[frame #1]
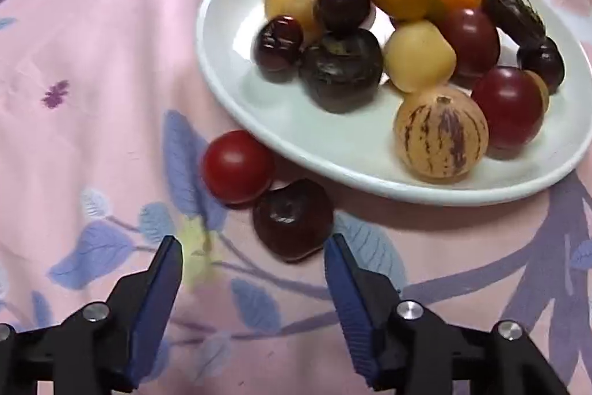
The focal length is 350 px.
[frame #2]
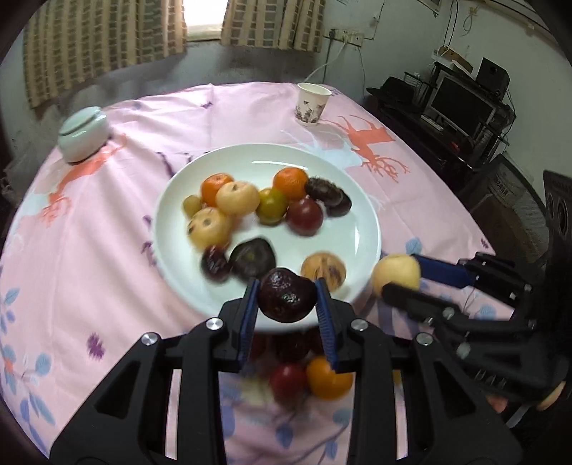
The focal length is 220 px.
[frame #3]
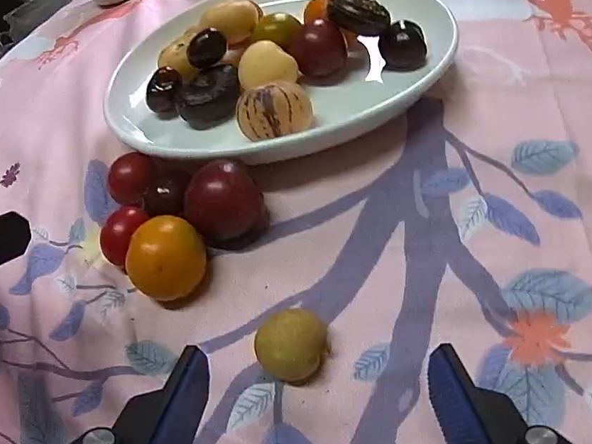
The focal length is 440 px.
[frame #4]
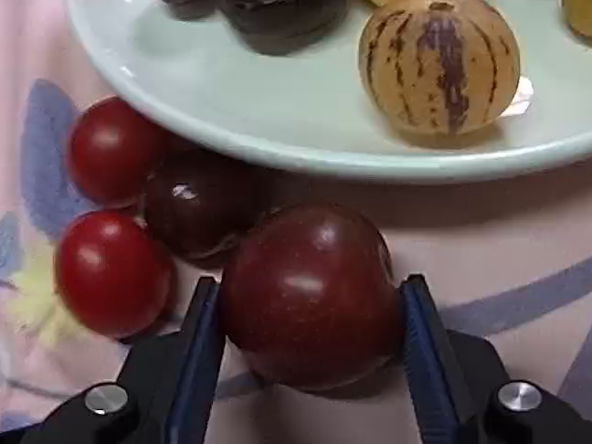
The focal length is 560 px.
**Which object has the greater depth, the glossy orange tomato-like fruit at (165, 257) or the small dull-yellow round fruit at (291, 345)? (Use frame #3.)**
the glossy orange tomato-like fruit

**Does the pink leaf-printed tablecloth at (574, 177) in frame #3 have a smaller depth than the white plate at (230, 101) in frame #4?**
no

